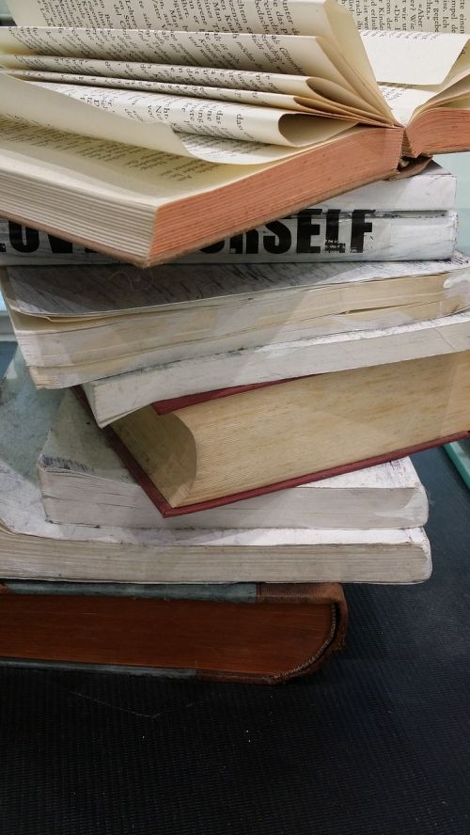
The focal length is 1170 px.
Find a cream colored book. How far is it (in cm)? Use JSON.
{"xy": [125, 502], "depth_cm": 41.4}
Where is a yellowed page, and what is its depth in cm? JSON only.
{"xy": [212, 92], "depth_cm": 35.2}
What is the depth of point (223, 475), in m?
0.400
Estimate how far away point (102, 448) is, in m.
0.427
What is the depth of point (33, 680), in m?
0.451
